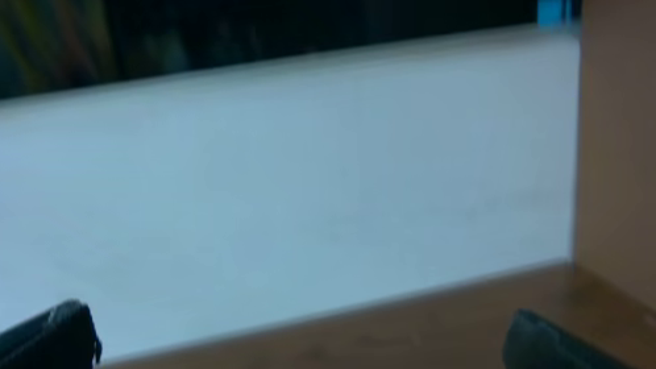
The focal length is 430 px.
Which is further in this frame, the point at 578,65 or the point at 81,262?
the point at 578,65

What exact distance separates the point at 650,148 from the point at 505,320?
0.294 m

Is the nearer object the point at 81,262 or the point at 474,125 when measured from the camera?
the point at 81,262

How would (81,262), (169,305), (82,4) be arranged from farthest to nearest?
(169,305)
(81,262)
(82,4)

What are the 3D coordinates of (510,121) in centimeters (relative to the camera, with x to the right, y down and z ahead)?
(26.6, -9.2, 64.9)

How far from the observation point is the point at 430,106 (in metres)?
0.611

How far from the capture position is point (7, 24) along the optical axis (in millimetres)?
481

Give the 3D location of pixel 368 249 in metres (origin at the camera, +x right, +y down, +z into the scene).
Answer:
(0.058, 0.097, 0.643)

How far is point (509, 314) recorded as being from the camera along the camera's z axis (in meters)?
0.640

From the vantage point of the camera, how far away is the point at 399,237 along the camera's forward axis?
0.651 metres

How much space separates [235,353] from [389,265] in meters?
0.262

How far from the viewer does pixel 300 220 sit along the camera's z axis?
60.5cm

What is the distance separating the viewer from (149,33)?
1.729ft

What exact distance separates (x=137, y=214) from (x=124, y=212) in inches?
0.66

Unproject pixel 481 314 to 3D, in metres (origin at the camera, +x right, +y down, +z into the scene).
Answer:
(0.224, 0.191, 0.646)

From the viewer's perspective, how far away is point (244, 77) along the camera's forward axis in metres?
0.541

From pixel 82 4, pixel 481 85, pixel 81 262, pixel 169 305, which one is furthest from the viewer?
pixel 481 85

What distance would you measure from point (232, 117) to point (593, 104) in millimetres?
521

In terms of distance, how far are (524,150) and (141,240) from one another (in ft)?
1.873

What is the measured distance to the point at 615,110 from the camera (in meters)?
0.619

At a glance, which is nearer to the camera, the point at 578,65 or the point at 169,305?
the point at 169,305

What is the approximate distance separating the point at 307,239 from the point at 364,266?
101 millimetres

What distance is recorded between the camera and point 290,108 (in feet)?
1.844
